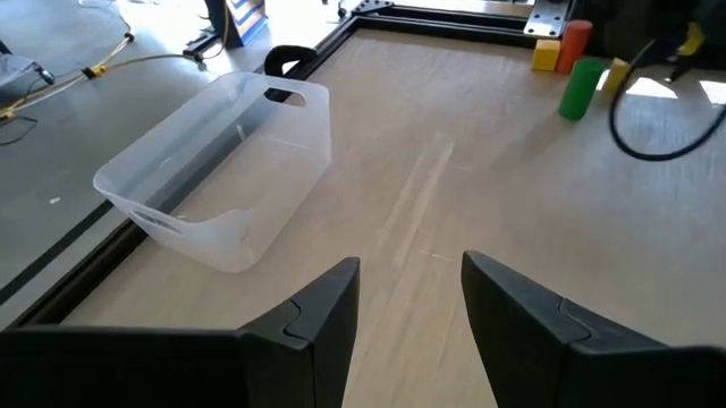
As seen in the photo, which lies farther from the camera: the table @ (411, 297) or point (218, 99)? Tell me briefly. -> Probably point (218, 99).
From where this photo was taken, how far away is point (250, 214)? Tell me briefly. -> I'd estimate 292 millimetres.
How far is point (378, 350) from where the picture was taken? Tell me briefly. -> Approximately 275 millimetres.
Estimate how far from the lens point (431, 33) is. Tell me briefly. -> About 606 millimetres.
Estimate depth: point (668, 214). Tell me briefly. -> The camera is 335 millimetres from point (668, 214).
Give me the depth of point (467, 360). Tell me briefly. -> The camera is 265 millimetres from point (467, 360).
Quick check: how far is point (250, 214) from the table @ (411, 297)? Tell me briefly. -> I get 147 millimetres.
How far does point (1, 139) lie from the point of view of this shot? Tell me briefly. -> The depth is 2013 millimetres.
